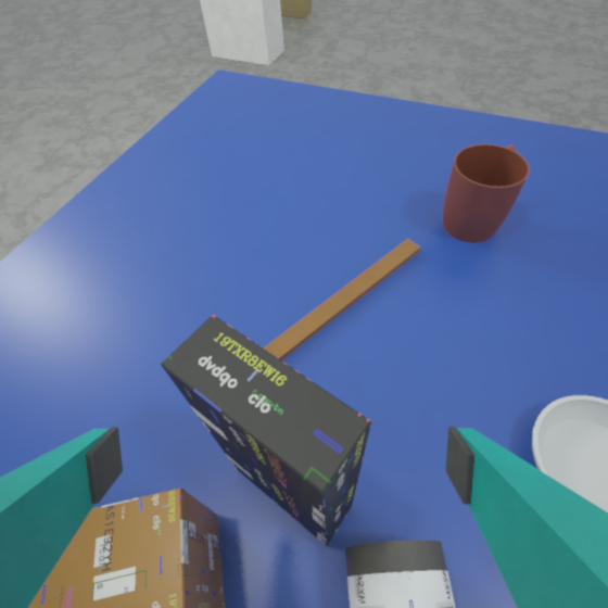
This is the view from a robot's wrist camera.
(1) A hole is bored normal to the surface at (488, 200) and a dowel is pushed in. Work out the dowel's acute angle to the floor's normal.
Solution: 89 deg
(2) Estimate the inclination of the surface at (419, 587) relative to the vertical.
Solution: 76 deg
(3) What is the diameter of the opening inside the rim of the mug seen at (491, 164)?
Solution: 67 mm
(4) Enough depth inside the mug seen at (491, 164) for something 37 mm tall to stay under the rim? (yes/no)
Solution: Yes
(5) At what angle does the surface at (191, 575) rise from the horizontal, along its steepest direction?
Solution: 90 deg
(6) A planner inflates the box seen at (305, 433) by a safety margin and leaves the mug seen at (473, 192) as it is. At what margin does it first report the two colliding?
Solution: 288 mm
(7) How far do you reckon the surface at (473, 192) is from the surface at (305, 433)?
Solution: 328 mm
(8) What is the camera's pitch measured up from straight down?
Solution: 36 deg
